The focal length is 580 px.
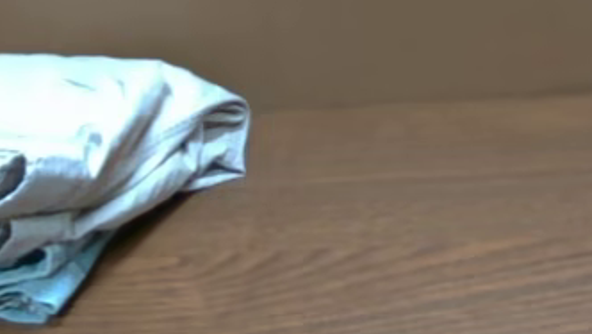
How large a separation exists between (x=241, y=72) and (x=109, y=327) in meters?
0.324

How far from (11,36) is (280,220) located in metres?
0.344

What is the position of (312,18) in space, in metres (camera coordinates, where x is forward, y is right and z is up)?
(0.571, 0.017, 0.145)

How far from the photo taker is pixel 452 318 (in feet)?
1.103

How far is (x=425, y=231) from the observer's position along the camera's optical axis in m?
0.415

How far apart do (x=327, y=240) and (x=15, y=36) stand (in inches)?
15.07

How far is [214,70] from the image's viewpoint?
59.8cm

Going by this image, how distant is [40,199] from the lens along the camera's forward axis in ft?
1.028

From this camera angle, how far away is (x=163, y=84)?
0.467m

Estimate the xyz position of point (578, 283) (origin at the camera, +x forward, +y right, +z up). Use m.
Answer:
(0.358, 0.178, -0.073)

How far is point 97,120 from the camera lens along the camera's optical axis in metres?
0.380

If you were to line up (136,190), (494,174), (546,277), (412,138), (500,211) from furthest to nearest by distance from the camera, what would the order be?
1. (412,138)
2. (494,174)
3. (500,211)
4. (136,190)
5. (546,277)

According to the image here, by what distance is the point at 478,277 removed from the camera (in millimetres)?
367

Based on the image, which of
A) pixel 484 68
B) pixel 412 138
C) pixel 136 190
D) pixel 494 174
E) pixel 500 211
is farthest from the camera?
pixel 484 68

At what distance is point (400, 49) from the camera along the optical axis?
59.0 cm

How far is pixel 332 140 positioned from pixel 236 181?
11.0 centimetres

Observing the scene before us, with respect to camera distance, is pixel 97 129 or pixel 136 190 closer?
pixel 97 129

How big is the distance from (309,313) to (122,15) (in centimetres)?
36.4

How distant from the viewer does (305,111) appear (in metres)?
0.608

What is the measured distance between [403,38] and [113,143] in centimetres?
33.5

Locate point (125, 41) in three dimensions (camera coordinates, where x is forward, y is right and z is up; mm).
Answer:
(578, -168, 123)

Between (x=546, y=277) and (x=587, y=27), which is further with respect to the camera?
(x=587, y=27)

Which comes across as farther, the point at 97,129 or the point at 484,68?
the point at 484,68
